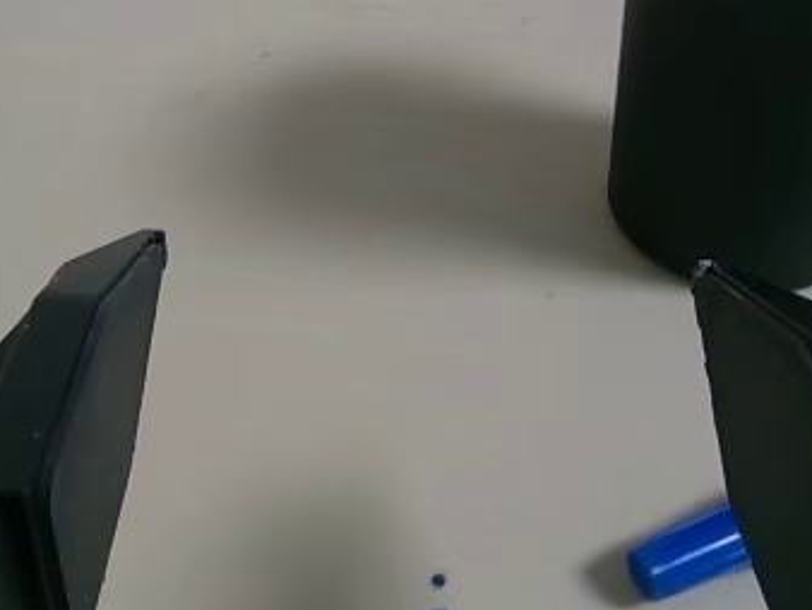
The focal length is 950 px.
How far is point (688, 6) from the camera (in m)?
0.180
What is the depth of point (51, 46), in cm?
32.9
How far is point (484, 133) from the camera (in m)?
0.275
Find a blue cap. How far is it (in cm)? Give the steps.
Location: (697, 551)
Edges: (675, 527), (697, 585)
Span in pixels = √((697 - 675)² + (585 - 527)²) = 62 px
Actual span ≈ 1.1 cm
Distance = focal length × actual span / span in pixels = 950 × 1.1 / 62 = 16.9 cm
